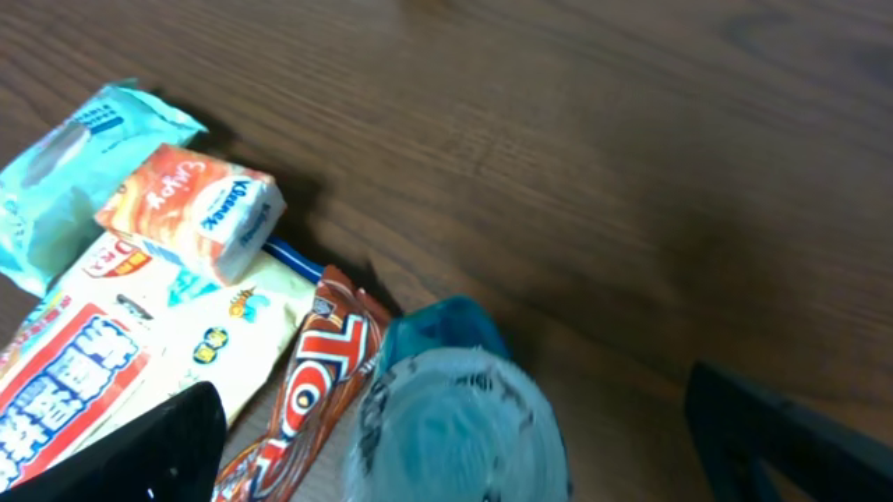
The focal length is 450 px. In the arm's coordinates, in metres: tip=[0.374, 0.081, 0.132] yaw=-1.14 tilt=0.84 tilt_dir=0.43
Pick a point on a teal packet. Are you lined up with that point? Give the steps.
Teal packet: at (60, 180)
Spot straight below the gripper: (443, 431)
Offset right in the image ≈ -0.198 m
Offset up in the image ≈ 0.117 m
Image right, in the arm's axes = (cos(yaw), sin(yaw)) = (cos(-1.14), sin(-1.14)) = (0.418, -0.909)
Image up, in the arm's axes = (-sin(yaw), cos(yaw)) = (0.909, 0.418)
Move = offset right * image right + offset up * image up = -0.198 * (0.418, -0.909) + 0.117 * (0.909, 0.418) = (0.024, 0.229) m
Goal = tip + move = (0.374, 0.081) + (0.024, 0.229) = (0.398, 0.310) m
Distance to move = sqrt(0.024^2 + 0.229^2) = 0.230 m
Lined up (within 0.02 m)? 0.230 >= 0.02, so no
